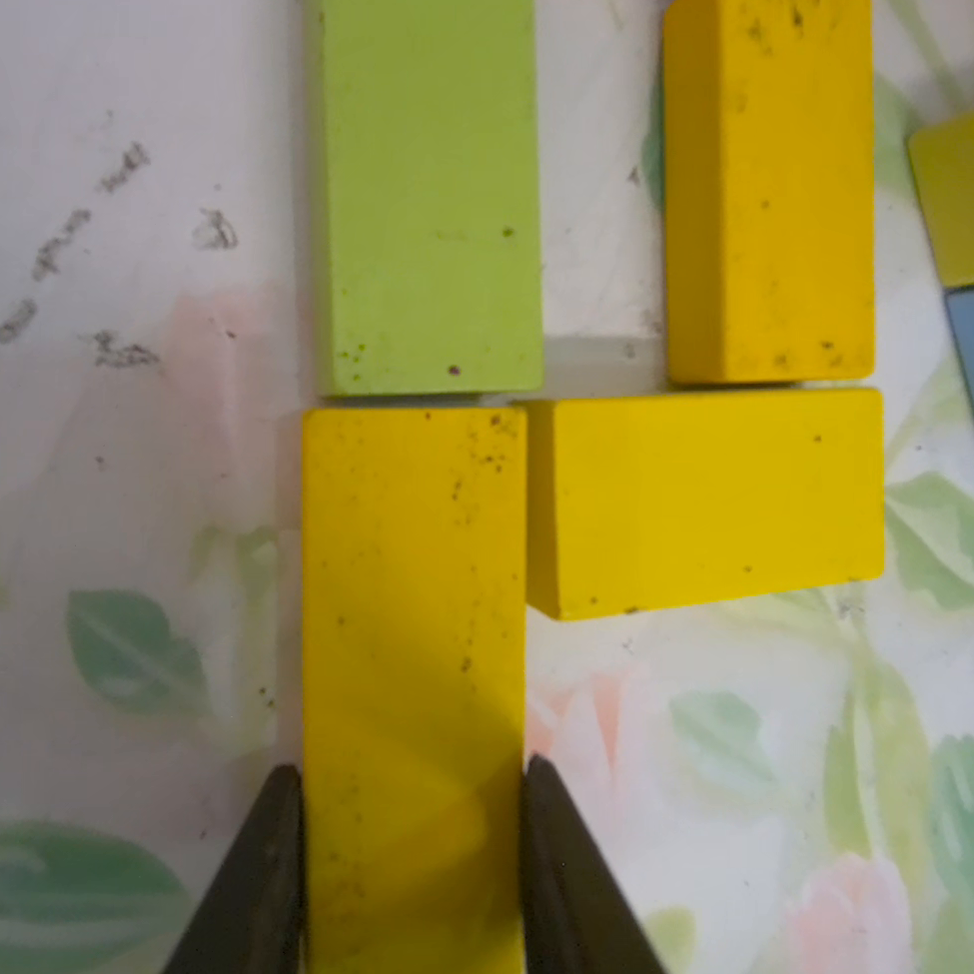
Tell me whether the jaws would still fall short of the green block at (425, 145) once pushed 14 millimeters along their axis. Yes.
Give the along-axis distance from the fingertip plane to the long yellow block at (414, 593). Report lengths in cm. 0.6 centimeters.
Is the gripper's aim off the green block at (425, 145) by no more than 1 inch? No.
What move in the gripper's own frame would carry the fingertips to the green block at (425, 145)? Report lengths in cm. Right by 0.1 centimeters, then up by 7.9 centimeters, then forward by 3.2 centimeters.
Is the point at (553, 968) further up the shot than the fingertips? No.
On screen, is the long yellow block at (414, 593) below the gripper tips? No.
